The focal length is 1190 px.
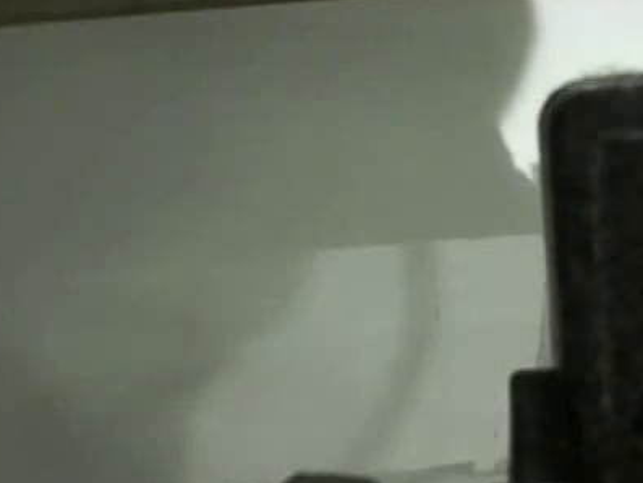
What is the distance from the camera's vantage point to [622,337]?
145 millimetres

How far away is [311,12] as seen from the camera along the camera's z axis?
46.9 centimetres

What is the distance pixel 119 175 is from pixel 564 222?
27.7 centimetres

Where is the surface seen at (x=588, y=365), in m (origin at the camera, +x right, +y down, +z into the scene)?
(0.034, 0.016, 0.147)

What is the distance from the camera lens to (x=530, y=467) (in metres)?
0.132

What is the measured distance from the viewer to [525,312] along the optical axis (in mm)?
339

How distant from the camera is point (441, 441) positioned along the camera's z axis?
30.8 cm

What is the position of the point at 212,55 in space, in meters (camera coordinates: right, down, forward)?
(-0.037, -0.067, 0.453)

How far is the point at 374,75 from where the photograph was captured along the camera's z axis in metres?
0.434

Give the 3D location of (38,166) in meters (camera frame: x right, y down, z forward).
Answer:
(-0.090, -0.024, 0.417)

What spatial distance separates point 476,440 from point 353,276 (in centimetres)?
7.3

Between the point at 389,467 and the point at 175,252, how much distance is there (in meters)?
0.109

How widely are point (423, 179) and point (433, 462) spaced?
114 mm

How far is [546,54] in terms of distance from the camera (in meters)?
0.433

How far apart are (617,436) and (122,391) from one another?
0.694ft

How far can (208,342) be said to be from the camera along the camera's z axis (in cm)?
34.6

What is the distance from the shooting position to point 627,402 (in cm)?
14.5
